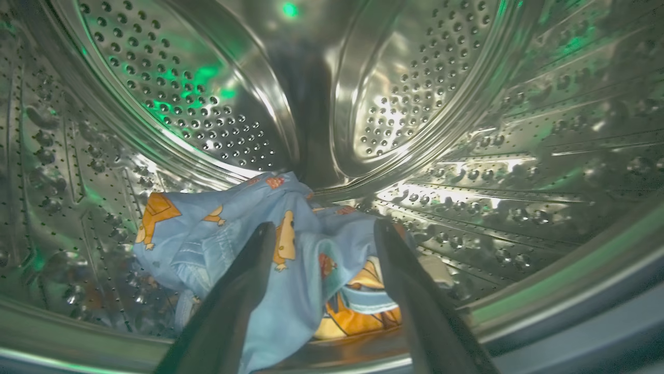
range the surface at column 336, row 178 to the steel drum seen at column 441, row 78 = 0.192 metres
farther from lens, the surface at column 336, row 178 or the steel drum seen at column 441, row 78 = The surface at column 336, row 178
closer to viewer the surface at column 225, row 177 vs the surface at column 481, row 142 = The surface at column 481, row 142
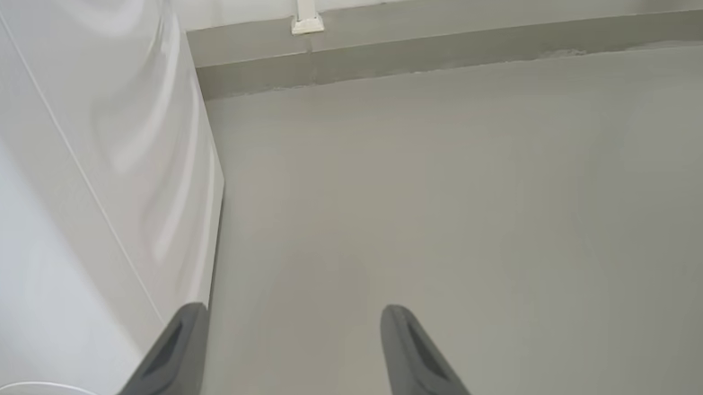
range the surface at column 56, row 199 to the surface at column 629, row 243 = 0.589 metres
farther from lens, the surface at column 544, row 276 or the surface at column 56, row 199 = The surface at column 544, row 276
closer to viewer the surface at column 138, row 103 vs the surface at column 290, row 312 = The surface at column 138, row 103
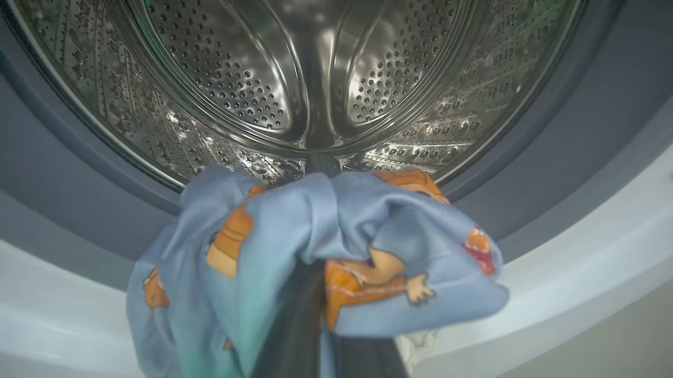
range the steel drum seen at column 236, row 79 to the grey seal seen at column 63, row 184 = 0.329 metres
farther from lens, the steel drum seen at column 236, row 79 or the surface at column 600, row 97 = The steel drum seen at column 236, row 79
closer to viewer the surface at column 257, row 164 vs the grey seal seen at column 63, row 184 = The grey seal seen at column 63, row 184
